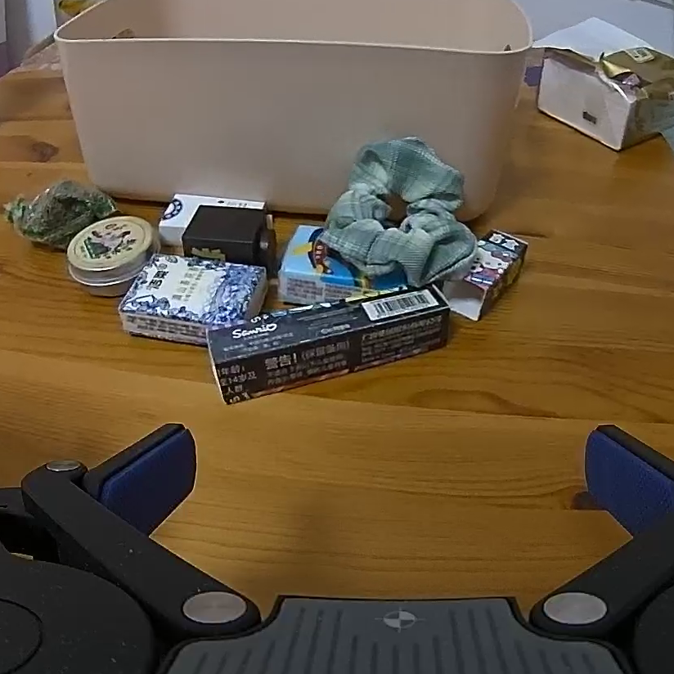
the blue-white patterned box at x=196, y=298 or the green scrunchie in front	the blue-white patterned box
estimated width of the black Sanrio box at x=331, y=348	3.3 cm
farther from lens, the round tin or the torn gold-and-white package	the torn gold-and-white package
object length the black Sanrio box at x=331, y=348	11.0 cm
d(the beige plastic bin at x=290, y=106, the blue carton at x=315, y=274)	9.3 cm
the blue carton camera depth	29.9 cm
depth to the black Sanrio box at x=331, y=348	26.7 cm
